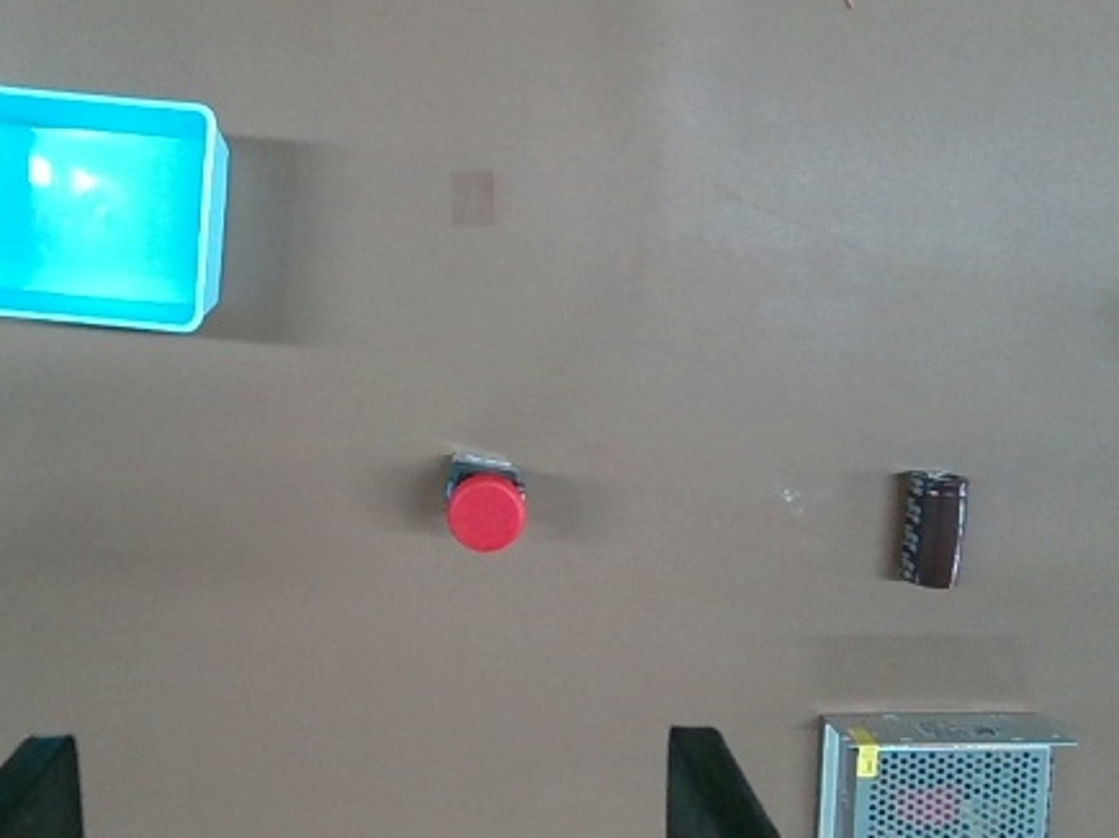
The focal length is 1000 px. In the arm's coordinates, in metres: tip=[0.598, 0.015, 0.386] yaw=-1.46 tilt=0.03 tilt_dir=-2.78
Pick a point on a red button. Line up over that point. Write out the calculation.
Red button: pixel (490, 507)
Going straight down, the gripper lands at: (419, 407)
Gap right in the image ≈ 0.034 m
Gap up in the image ≈ -0.040 m
Image right, in the arm's axes = (cos(yaw), sin(yaw)) = (cos(-1.46), sin(-1.46)) = (0.111, -0.994)
Image up, in the arm's axes = (-sin(yaw), cos(yaw)) = (0.994, 0.111)
Move = gap right × image right + gap up × image up = 0.034 × (0.111, -0.994) + (-0.040) × (0.994, 0.111) = (-0.036, -0.038) m
Goal = tip + move = (0.598, 0.015) + (-0.036, -0.038) = (0.562, -0.023) m
Distance to move = √((-0.036)² + (-0.038)²) = 0.052 m
Lined up before the move (within 0.02 m)? 0.052 ≥ 0.02, so no
